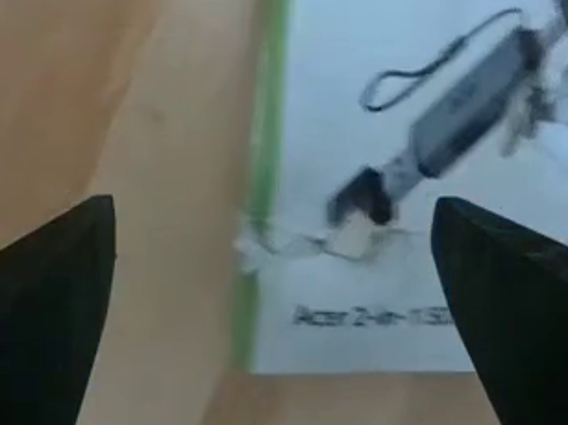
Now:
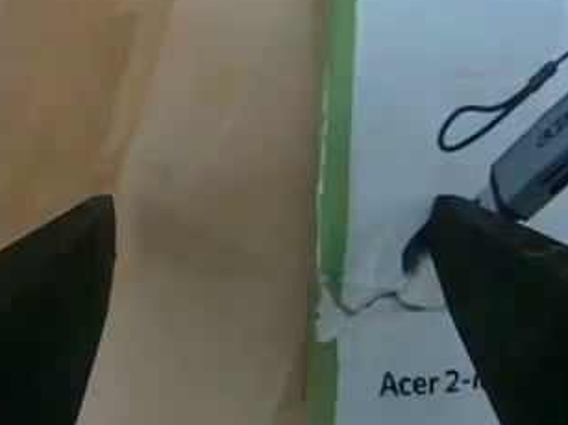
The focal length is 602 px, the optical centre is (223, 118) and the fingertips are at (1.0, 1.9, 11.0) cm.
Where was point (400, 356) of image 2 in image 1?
[315, 292]
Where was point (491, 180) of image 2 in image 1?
[410, 140]
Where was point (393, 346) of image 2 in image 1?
[309, 283]
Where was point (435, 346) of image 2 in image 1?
[348, 287]
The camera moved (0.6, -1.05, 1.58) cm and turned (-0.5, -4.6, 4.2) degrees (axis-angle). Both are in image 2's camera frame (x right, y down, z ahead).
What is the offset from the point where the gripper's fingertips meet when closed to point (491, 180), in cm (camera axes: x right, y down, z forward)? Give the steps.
Same point in image 1: (410, 140)
Lens distortion: small
Without the rotation = (410, 140) rotated by (0.5, 4.6, -4.2) degrees = (465, 119)
Disparity in y = 119 - 180 = -61 px
Pixels from centre = 119 - 118 = 1 px
Depth = (focal length · move down - pixels from centre · move ahead) / disparity = (602 · (-1.05) - 1 · 1.58) / (-61) = (-632.1 - 1.58) / (-61) = -633.68 / (-61) = 10.4 cm
Right of the camera = (x - centre x) · depth / focal length = (491 - 223) · 10.4 / 602 = 4.6 cm
Down from the camera = (y - centre y) · depth / focal length = (180 - 118) · 10.4 / 602 = 1.1 cm
Offset = (right, down, depth) - fingertips = (4.6, 1.1, 10.4) - (1.0, 1.9, 11.0) = (3.6, -0.8, -0.6) cm
Is that point where the fingertips would close? maybe
